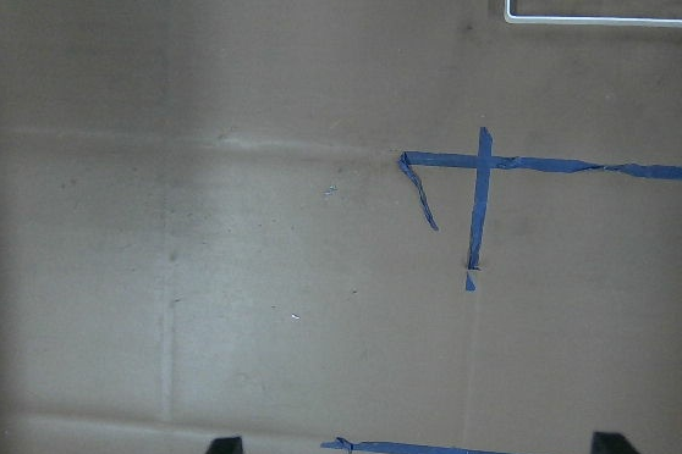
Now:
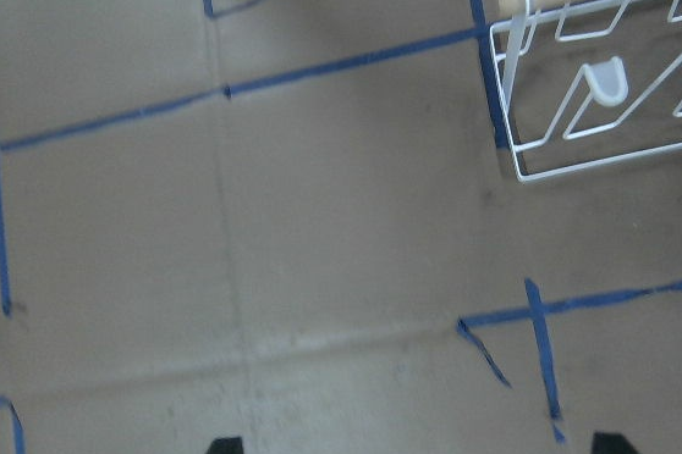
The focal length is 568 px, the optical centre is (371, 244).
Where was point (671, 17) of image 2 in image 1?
out of view
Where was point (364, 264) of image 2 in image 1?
[317, 69]
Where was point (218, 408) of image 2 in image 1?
[127, 188]
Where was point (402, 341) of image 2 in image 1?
[339, 161]
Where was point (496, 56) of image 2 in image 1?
out of view
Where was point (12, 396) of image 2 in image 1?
out of view
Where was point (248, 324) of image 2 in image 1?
[176, 105]
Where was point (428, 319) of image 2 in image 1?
[372, 144]
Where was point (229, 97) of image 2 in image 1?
out of view
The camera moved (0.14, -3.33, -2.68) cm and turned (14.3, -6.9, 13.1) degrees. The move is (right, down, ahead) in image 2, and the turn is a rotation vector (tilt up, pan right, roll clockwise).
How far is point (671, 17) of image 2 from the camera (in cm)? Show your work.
In image 1: out of view, so can't triangulate
Depth by eye ≈ 45.7 cm
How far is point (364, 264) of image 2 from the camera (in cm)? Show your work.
In image 1: (317, 69)
Lens distortion: small
Without the rotation = (317, 69) rotated by (-14.3, 6.9, -13.1) degrees = (365, 224)
Disparity in y = 224 - 264 = -40 px
Pixels from centre = 224 - 244 = -20 px
Depth = (focal length * move down - pixels from centre * move ahead) / disparity = (568 * (-3.33) - (-20) * (-2.68)) / (-40) = (-1891.44 - 53.6) / (-40) = -1945.04 / (-40) = 48.6 cm
